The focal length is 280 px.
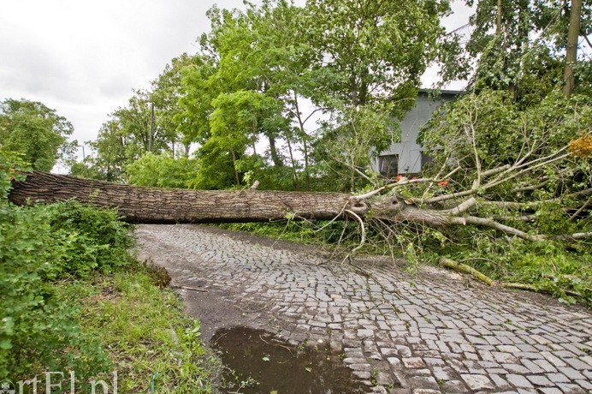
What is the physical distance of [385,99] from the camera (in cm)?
1152

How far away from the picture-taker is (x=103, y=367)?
1.72 m

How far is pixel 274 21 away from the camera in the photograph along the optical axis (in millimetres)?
10739

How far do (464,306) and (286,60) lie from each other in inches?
318

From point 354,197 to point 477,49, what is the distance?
899 cm

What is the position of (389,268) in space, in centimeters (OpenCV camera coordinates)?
(179, 137, 537)

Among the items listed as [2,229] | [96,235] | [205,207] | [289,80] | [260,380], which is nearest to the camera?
[2,229]

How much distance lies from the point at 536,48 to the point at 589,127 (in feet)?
14.9

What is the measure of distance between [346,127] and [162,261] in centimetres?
642

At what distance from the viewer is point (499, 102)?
678cm

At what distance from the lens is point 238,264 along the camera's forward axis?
578 cm

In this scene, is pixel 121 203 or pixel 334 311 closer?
pixel 334 311

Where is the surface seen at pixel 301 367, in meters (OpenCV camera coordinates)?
(0.05, 1.55, 2.53)

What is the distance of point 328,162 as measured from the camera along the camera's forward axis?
8.97m

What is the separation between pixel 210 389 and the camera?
217 cm

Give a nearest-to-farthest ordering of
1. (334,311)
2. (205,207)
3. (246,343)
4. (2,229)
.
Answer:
(2,229), (246,343), (334,311), (205,207)

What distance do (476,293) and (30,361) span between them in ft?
16.1

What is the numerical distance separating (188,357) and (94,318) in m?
1.19

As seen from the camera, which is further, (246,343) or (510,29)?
(510,29)

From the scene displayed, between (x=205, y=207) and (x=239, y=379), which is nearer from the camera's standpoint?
(x=239, y=379)

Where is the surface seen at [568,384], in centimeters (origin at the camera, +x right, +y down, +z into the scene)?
(216, 148, 223)

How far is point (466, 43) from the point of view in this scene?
10516 millimetres

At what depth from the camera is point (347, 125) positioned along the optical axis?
29.0 feet
